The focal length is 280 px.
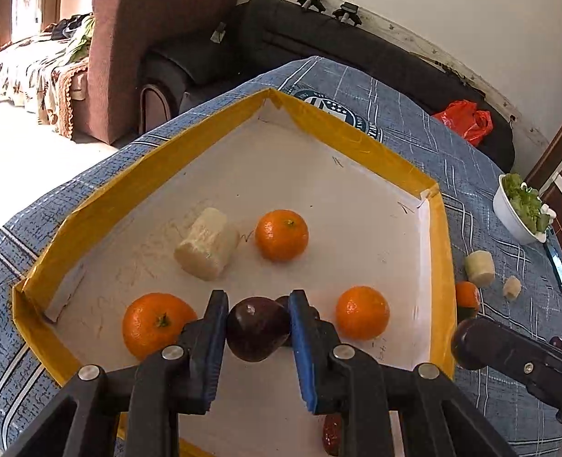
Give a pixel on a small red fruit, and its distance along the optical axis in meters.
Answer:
[330, 439], 0.112 meters

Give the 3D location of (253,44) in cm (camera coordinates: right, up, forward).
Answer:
(-13.2, 100.1, 129.8)

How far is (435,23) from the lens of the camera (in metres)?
1.146

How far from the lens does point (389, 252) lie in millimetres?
241

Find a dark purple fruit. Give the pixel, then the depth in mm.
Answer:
(255, 331), 106 mm

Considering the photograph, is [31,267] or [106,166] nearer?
[31,267]

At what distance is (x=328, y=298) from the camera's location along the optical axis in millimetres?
187

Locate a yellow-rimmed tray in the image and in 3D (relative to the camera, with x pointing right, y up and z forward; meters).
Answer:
(438, 246), at (0.145, -0.017, 0.230)

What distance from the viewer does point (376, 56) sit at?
1.242 meters

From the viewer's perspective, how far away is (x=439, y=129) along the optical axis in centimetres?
59.3

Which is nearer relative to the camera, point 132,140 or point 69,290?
point 69,290

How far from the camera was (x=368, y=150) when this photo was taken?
11.93 inches

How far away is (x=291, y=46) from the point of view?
128.5cm

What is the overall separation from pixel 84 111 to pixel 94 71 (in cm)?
25.7

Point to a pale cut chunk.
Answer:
(206, 244)

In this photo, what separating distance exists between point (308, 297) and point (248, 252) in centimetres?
5.0

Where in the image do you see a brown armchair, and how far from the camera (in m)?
[148, 40], 0.966 m

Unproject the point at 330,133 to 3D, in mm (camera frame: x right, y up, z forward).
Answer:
(57, 108, 307)

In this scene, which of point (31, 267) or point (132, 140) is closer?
point (31, 267)

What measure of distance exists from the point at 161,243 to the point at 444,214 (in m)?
0.252

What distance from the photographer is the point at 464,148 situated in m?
0.582

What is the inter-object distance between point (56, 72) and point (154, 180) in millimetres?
1521
